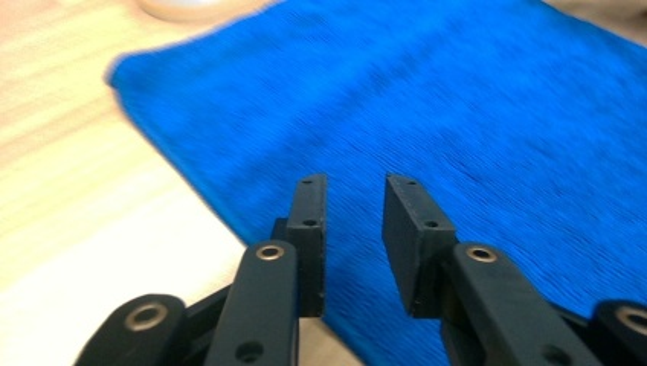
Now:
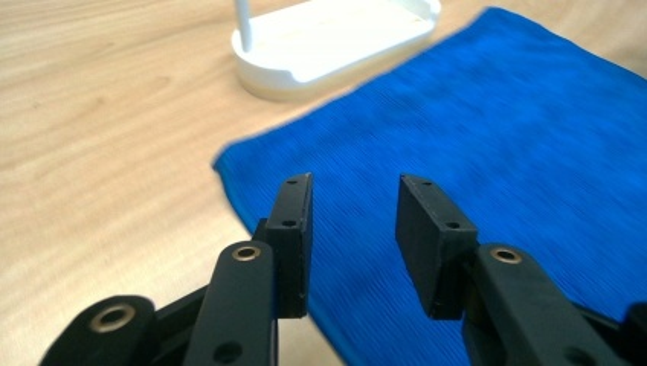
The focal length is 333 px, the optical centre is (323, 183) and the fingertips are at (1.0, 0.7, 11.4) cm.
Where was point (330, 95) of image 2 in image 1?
[237, 14]
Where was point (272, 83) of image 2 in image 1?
[170, 1]
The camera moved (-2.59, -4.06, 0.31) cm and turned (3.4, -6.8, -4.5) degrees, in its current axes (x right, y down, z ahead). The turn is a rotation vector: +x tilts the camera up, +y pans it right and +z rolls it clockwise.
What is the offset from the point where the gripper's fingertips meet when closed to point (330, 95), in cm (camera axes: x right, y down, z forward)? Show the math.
Match in image 1: (237, 14)
Lens distortion: small
Corrected for the turn = (237, 14) rotated by (-3.4, 6.8, 4.5) degrees = (292, 37)
Parallax in y = 37 - 95 = -58 px
Pixels from centre = 37 - 183 = -146 px
Depth = (focal length * move down - pixels from centre * move ahead) / parallax = (333 * (-4.06) - (-146) * 0.31) / (-58) = (-1351.98 - (-45.26)) / (-58) = -1306.72 / (-58) = 22.5 cm
Right of the camera = (x - centre x) * depth / focal length = (330 - 323) * 22.5 / 333 = 0.5 cm
Down from the camera = (y - centre y) * depth / focal length = (95 - 183) * 22.5 / 333 = -5.9 cm
From the fingertips = (right, down, depth) - fingertips = (0.5, -5.9, 22.5) - (1.0, 0.7, 11.4) = (-0.5, -6.6, 11.1) cm
Is that point where the fingertips would close? no
